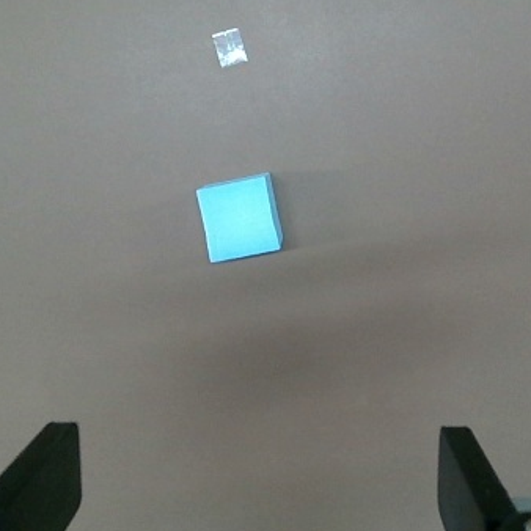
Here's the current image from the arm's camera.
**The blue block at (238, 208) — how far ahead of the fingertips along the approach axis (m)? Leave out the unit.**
0.350

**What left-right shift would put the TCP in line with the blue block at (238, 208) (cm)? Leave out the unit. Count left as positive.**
4.2

